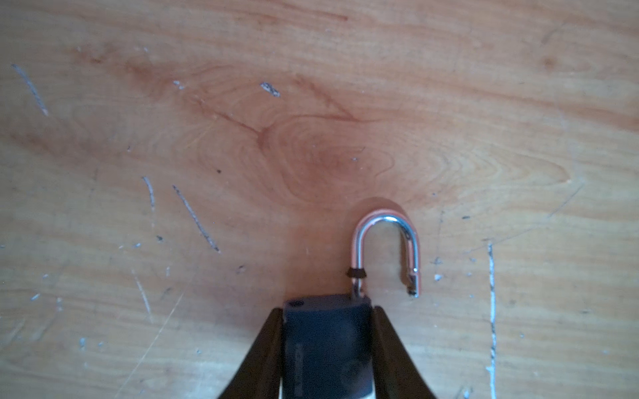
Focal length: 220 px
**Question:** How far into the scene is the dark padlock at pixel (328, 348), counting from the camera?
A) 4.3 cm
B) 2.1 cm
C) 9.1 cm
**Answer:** C

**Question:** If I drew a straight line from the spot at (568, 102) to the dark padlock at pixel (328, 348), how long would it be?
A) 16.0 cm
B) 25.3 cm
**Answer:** A

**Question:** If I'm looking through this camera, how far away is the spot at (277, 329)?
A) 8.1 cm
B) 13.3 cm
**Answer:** A

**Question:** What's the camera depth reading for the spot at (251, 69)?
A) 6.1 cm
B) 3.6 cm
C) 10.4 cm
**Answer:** C

